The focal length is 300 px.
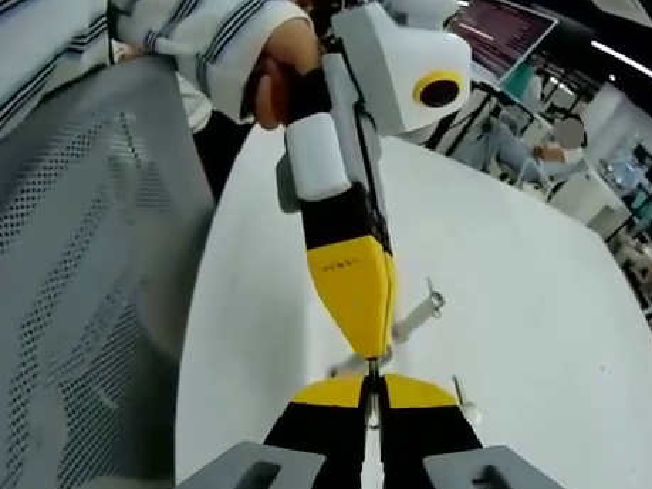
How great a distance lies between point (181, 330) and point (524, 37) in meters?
0.809

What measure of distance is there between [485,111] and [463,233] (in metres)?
1.978

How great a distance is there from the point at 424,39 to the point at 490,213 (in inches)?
17.75

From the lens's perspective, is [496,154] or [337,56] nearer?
[337,56]

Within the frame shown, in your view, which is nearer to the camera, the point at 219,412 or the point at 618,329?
the point at 219,412

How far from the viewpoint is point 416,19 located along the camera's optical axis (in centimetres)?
11.7

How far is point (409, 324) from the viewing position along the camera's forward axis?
0.795 feet

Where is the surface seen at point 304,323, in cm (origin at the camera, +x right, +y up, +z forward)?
(-1.8, -6.4, 24.2)

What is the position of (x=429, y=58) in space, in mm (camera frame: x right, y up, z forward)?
(47, 90, 120)

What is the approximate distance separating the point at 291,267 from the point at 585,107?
5.998 metres

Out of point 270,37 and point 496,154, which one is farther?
point 496,154

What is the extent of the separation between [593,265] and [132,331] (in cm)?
92.0

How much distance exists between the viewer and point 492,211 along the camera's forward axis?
0.496m

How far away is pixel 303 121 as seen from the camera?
111 mm

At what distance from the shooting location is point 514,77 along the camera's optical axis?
52.89 inches

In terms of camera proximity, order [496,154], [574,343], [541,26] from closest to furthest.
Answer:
[574,343], [541,26], [496,154]

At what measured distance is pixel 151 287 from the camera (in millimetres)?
208

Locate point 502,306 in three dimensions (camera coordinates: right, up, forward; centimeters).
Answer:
(22.3, -8.1, 33.4)

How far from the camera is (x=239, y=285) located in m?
0.245

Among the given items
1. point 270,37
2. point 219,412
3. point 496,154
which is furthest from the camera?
point 496,154

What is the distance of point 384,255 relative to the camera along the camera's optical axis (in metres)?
0.111

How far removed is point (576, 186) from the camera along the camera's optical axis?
93.70 inches

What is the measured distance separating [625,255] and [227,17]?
166.47 inches
